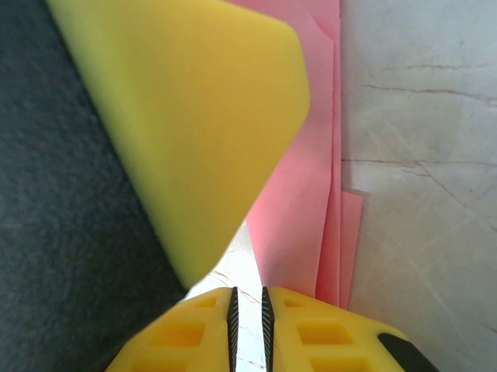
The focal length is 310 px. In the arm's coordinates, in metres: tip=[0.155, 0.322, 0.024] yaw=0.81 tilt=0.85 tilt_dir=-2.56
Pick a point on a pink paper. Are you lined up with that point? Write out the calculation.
Pink paper: at (285, 218)
Where the gripper would land if lowered straight down: (278, 284)
Error right in the image ≈ 0.001 m
Error up in the image ≈ 0.025 m
Image right, in the arm's axes = (cos(yaw), sin(yaw)) = (cos(0.81), sin(0.81)) = (0.689, 0.724)
Image up, in the arm's axes = (-sin(yaw), cos(yaw)) = (-0.724, 0.689)
Move = error right * image right + error up * image up = 0.001 * (0.689, 0.724) + 0.025 * (-0.724, 0.689) = (-0.017, 0.018) m
New position = tip + move = (0.155, 0.322) + (-0.017, 0.018) = (0.138, 0.340) m
Length of the move = sqrt((-0.017)^2 + 0.018^2) = 0.025 m
Lined up (within 0.02 m)? 0.025 >= 0.02, so no
